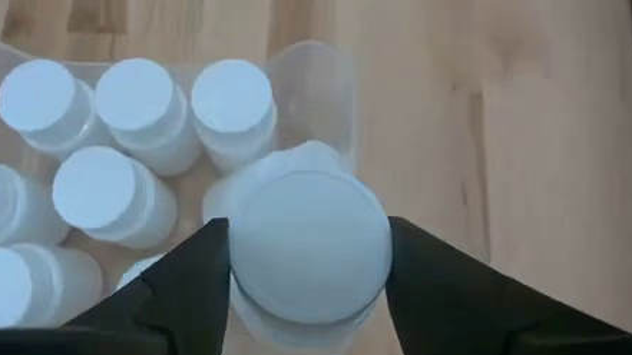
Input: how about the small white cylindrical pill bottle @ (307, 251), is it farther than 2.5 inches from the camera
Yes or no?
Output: Yes
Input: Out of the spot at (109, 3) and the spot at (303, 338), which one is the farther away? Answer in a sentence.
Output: Between the spot at (109, 3) and the spot at (303, 338), the one lying at greater depth is the spot at (109, 3).
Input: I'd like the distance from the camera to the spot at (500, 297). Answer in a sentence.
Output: The spot at (500, 297) lies at roughly 2.8 inches from the camera.
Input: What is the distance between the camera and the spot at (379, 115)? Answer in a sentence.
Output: The spot at (379, 115) is at a depth of 11.1 inches.
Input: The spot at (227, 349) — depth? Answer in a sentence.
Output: From the lens, the spot at (227, 349) is about 9.7 inches away.
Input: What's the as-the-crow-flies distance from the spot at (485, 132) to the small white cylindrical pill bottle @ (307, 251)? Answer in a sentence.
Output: The small white cylindrical pill bottle @ (307, 251) lies at a distance from the spot at (485, 132) of about 8.6 inches.
